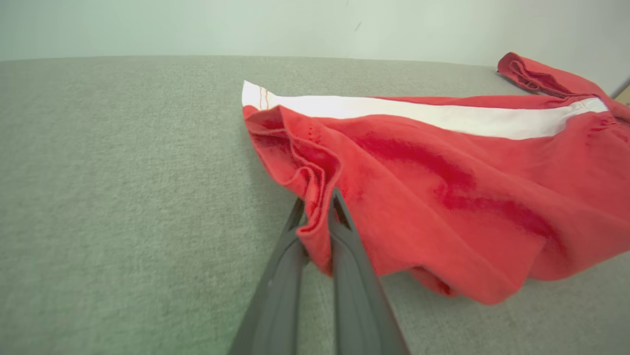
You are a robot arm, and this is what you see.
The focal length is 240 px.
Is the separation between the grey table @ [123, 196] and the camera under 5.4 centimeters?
no
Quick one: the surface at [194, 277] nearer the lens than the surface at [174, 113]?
yes
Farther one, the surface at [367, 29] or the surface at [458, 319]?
the surface at [367, 29]
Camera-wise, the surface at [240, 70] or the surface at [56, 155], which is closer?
the surface at [56, 155]
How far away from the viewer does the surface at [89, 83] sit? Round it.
about 20 centimeters
